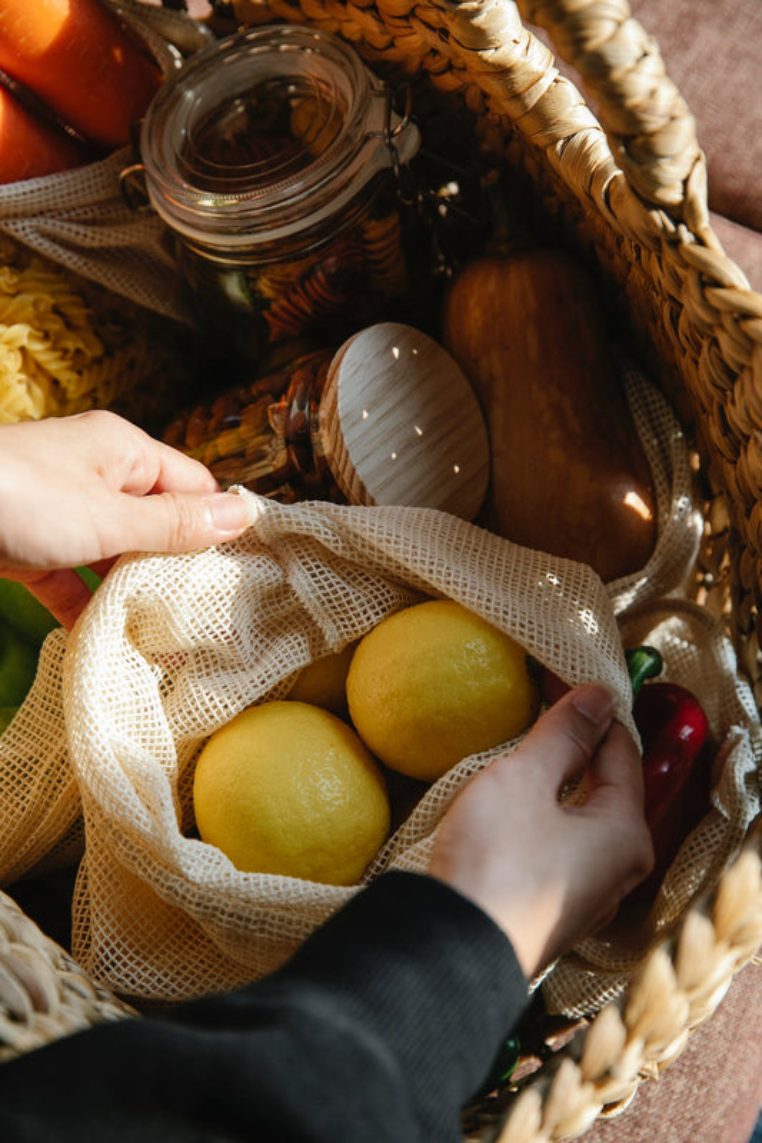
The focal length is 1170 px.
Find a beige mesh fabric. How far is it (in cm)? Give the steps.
Location: (240, 660)
Endpoints: (73, 935), (463, 523)
Apparent size = √((463 - 73)² + (935 - 523)²) = 567 px
Real size ≈ 21.2 cm
Depth = focal length · real size / apparent size = 1170 · 21.2 / 567 = 43.7 cm
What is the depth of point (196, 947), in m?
0.431
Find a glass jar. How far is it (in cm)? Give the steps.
Location: (280, 186)
Endpoints: (255, 29), (303, 335)
Apparent size = √((303 - 255)² + (335 - 29)²) = 310 px
Real size ≈ 13.8 cm
Depth = focal length · real size / apparent size = 1170 · 13.8 / 310 = 52.1 cm
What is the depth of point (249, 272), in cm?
52.5
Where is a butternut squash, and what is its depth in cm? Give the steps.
Location: (551, 409)
Endpoints: (499, 252), (608, 580)
Apparent size = √((608 - 499)² + (580 - 252)²) = 346 px
Real size ≈ 15.2 cm
Depth = focal length · real size / apparent size = 1170 · 15.2 / 346 = 51.4 cm
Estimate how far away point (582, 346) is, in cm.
51.9
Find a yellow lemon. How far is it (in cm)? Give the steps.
Location: (292, 795)
Endpoints: (203, 749), (382, 842)
Apparent size = √((382 - 203)² + (842 - 749)²) = 202 px
Real size ≈ 7.2 cm
Depth = focal length · real size / apparent size = 1170 · 7.2 / 202 = 41.7 cm
